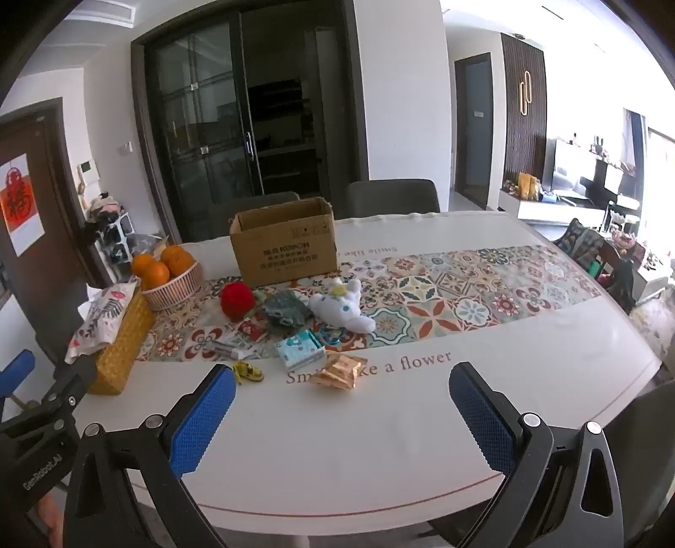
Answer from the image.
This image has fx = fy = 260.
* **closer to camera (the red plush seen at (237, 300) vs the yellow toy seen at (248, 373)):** yellow toy
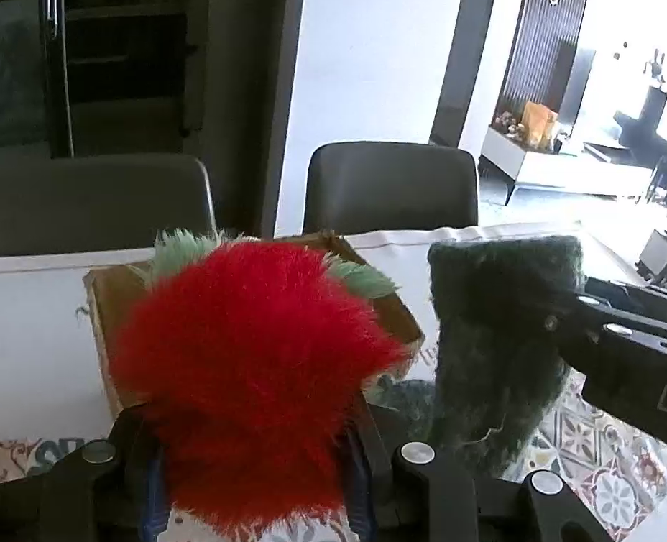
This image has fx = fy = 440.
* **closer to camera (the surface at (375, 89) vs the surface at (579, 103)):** surface at (375, 89)
